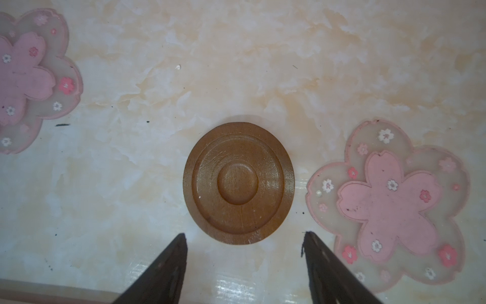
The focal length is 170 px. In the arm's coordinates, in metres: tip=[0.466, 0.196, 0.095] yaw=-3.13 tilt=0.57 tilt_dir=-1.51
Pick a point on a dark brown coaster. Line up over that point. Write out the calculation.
Dark brown coaster: pixel (237, 182)
Where the gripper would land: (246, 213)
Offset right in the image ≈ -0.009 m
Offset up in the image ≈ 0.027 m
Image right, in the arm's axes = (cos(yaw), sin(yaw)) = (cos(-3.13), sin(-3.13)) = (-1.000, -0.012)
Image up, in the arm's axes = (-sin(yaw), cos(yaw)) = (0.012, -1.000)
Move = offset right * image right + offset up * image up = -0.009 * (-1.000, -0.012) + 0.027 * (0.012, -1.000) = (0.009, -0.027) m
Goal = tip + move = (0.466, 0.196) + (0.009, -0.027) = (0.475, 0.169) m
Distance to move = sqrt(0.009^2 + (-0.027)^2) = 0.028 m
Lined up before moving (within 0.02 m)? 0.028 >= 0.02, so no
